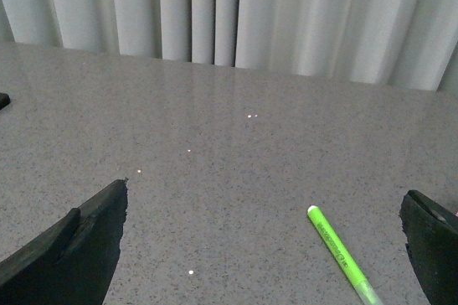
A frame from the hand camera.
Q: 6 cm forward along the gripper axis — would that still leave it short of the green marker? Return a boolean.
A: True
Q: The green marker sideways from the fingers: how far in cm?
A: 11.7 cm right, approximately.
